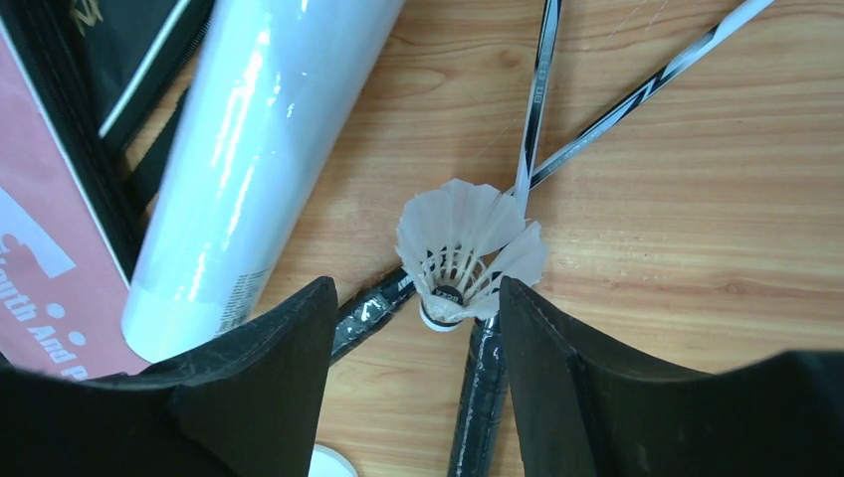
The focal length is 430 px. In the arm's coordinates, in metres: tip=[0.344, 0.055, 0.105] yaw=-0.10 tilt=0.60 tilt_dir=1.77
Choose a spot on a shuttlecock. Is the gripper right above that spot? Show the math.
Shuttlecock: pixel (460, 248)
Going straight down, the gripper lands at: (421, 253)
Offset right in the picture ≈ 0.016 m
Offset up in the picture ≈ 0.001 m
Picture right, in the arm's axes = (cos(yaw), sin(yaw)) = (cos(-0.10), sin(-0.10)) = (0.995, -0.100)
Picture up, in the arm's axes = (-sin(yaw), cos(yaw)) = (0.100, 0.995)
Move = offset right * picture right + offset up * picture up = 0.016 * (0.995, -0.100) + 0.001 * (0.100, 0.995) = (0.016, -0.001) m
Goal = tip + move = (0.344, 0.055) + (0.016, -0.001) = (0.360, 0.054) m
Distance to move = sqrt(0.016^2 + (-0.001)^2) = 0.016 m
Lined up (within 0.02 m)? 0.016 < 0.02, so yes
